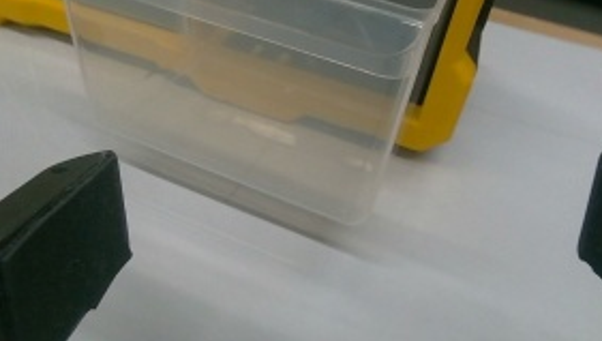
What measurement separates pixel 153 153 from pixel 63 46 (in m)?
0.11

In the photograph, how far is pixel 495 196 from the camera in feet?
0.71

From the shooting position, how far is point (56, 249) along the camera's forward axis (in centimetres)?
7.0

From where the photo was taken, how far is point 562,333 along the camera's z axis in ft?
0.55

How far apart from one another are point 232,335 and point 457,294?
0.08 meters

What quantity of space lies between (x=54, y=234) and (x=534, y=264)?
0.591ft

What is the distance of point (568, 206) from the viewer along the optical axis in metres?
0.22

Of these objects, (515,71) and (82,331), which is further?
(515,71)

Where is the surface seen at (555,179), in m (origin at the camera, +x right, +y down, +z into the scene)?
(0.130, 0.004, 0.233)

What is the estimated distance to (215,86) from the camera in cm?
14.2

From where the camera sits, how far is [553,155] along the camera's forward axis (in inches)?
9.79

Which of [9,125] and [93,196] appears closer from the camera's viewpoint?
[93,196]

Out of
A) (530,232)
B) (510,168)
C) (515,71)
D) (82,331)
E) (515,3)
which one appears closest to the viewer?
(82,331)

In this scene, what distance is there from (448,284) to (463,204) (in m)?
0.05

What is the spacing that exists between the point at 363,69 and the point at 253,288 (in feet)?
0.31

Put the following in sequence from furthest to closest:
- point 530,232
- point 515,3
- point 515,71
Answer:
point 515,3 → point 515,71 → point 530,232

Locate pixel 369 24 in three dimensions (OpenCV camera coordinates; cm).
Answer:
(1.5, -3.3, 10.3)

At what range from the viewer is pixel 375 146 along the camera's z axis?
0.13 m

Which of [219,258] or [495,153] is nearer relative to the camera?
[219,258]

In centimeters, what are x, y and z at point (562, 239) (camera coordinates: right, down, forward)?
(11.5, 3.0, 20.1)

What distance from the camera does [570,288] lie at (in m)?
0.18

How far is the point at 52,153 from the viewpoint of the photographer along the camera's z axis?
205 millimetres

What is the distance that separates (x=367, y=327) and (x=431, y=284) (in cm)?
3.3
